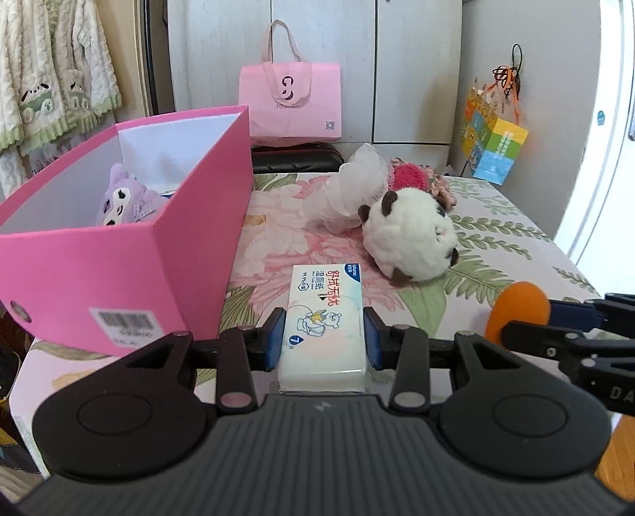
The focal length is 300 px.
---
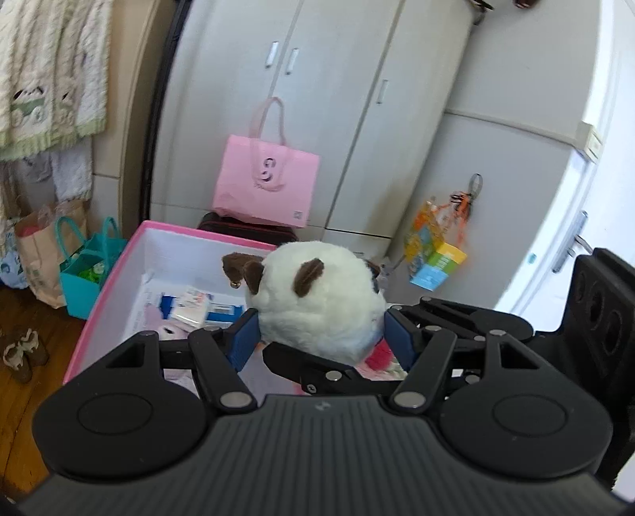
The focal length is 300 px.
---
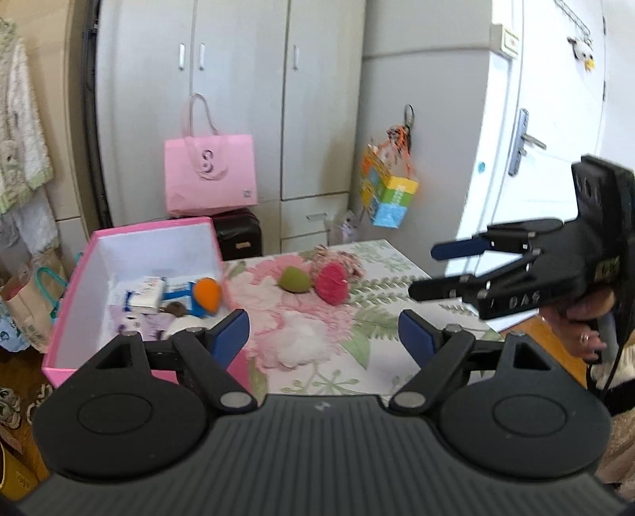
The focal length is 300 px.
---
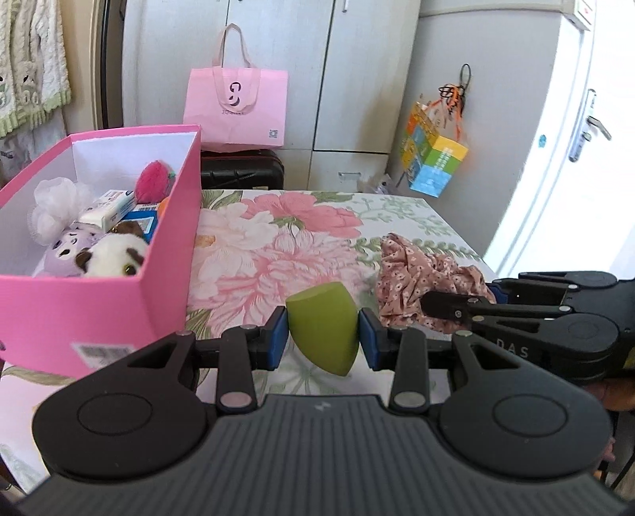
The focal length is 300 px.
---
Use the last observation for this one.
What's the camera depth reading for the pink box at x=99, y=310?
4.8 inches
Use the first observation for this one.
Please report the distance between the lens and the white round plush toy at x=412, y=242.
8.2 inches
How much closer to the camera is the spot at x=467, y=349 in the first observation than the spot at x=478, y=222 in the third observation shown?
30.1 inches
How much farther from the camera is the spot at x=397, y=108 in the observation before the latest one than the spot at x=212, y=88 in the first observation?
5.9 inches
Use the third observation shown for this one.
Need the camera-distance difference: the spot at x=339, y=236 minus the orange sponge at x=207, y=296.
39.2 inches
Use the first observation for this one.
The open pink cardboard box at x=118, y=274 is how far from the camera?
4.8 inches
